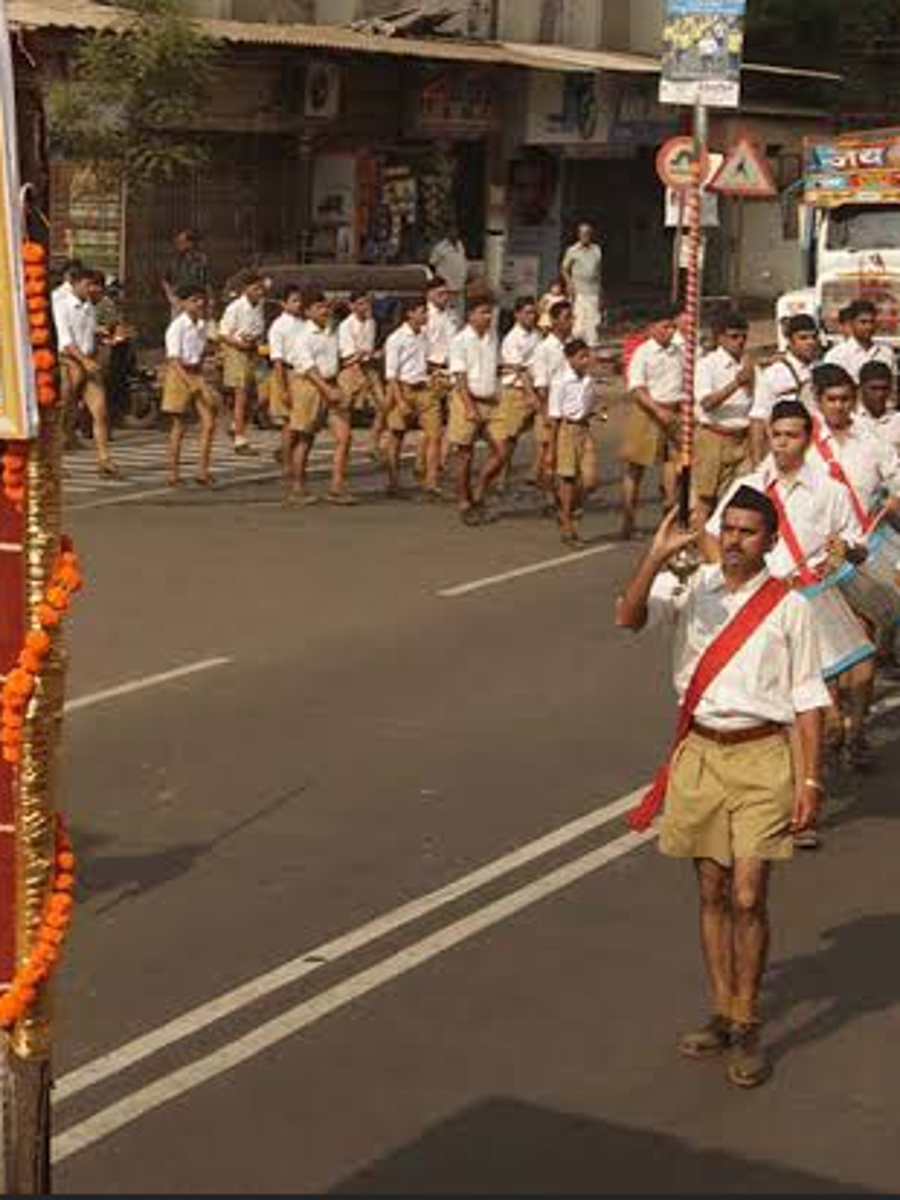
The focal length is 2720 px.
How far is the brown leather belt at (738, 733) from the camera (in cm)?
886.7
